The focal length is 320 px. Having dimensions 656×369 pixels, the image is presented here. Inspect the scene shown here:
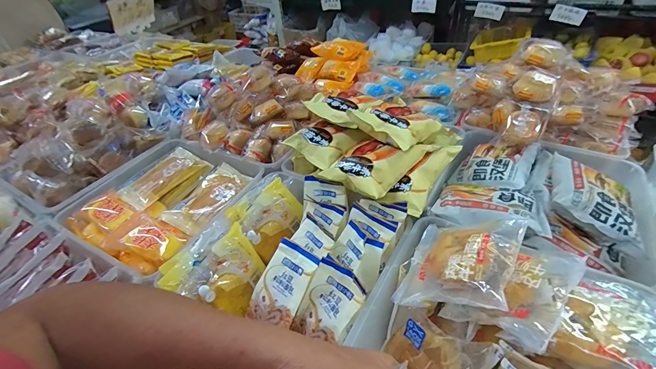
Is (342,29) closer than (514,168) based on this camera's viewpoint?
No

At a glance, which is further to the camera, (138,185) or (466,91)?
(466,91)

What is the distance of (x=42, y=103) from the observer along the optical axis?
1.944 feet

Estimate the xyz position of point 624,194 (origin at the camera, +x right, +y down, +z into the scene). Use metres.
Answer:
(0.433, 0.015, 0.461)

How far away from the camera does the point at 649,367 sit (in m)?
0.301

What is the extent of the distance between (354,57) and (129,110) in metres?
0.523

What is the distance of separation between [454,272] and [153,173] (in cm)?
53.5

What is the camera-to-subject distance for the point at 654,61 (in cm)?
114.0

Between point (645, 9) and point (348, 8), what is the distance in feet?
3.647

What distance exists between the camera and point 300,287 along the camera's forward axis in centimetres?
42.4

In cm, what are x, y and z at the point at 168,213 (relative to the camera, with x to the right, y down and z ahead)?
(-26.6, 4.8, 52.6)

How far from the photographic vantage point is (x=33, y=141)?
51.2 cm

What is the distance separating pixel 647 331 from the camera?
322 millimetres

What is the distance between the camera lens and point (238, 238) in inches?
18.34

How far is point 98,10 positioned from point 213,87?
795mm

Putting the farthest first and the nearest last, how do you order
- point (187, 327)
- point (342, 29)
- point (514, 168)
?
point (342, 29) → point (514, 168) → point (187, 327)

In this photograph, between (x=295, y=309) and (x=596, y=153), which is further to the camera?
(x=596, y=153)

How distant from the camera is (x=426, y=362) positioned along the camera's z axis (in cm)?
41.0

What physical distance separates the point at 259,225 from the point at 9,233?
1.015 feet

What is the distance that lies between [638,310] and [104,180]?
766 millimetres

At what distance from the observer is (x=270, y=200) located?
52.6 cm

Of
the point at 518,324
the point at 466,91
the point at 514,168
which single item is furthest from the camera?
the point at 466,91

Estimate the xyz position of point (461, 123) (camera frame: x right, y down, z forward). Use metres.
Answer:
(0.280, -0.128, 0.661)
